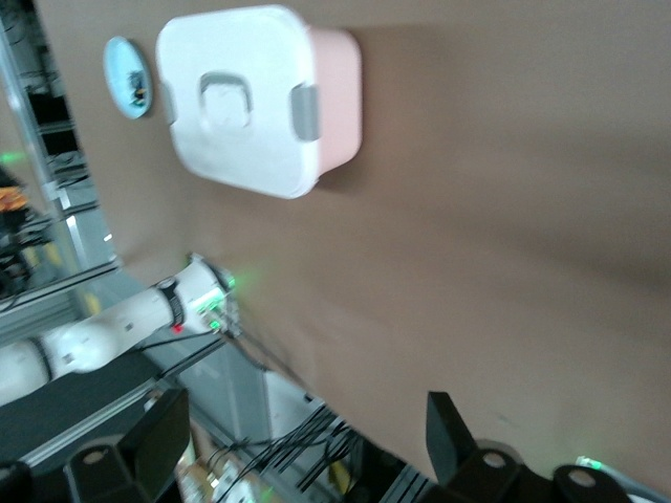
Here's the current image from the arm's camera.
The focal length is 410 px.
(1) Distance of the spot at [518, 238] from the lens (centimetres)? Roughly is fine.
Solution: 54 cm.
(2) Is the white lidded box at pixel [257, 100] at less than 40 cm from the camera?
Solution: No.
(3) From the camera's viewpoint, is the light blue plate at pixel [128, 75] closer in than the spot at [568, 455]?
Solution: No.
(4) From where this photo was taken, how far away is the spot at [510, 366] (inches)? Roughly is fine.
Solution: 25 in.
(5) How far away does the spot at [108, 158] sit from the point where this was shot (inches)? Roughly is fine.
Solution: 51 in.
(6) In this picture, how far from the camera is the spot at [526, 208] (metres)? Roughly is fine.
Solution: 0.52 m.
